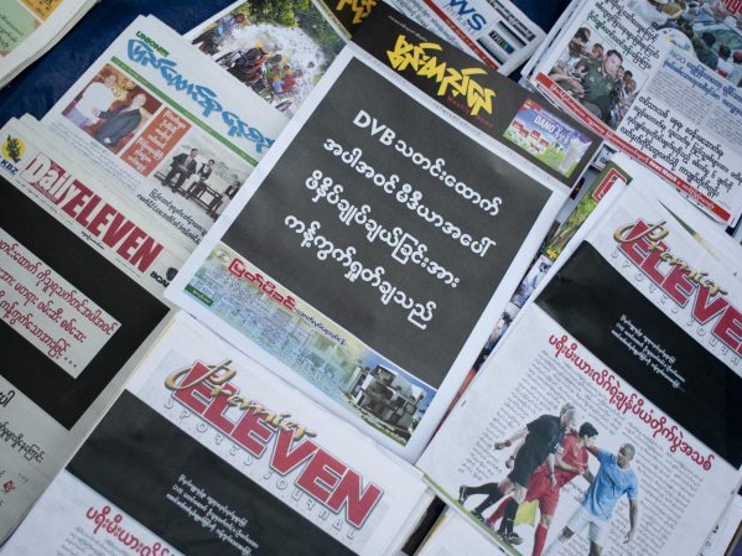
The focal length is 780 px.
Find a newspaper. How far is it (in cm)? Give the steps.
Position in the image: (387, 228)
Opposite edges: (294, 384), (487, 72)
Apparent span = √((487 − 294)² + (384 − 72)²) = 367 px
Physical span ≈ 38.3 cm
Depth = focal length × physical span / apparent span = 780 × 38.3 / 367 = 81.4 cm
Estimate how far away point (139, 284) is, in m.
0.800
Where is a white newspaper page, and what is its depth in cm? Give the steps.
Position in the image: (165, 126)
Opposite edges: (91, 67), (239, 186)
Apparent span = √((239 − 91)² + (186 − 67)²) = 190 px
Physical span ≈ 20.6 cm
Depth = focal length × physical span / apparent span = 780 × 20.6 / 190 = 84.6 cm
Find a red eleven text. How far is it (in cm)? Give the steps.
Position in the image: (278, 437)
Opposite edges: (178, 370), (372, 509)
Apparent span = √((372 − 178)² + (509 − 370)²) = 239 px
Physical span ≈ 23.0 cm
Depth = focal length × physical span / apparent span = 780 × 23.0 / 239 = 75.1 cm
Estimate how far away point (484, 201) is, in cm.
82.8
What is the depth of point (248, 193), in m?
0.800
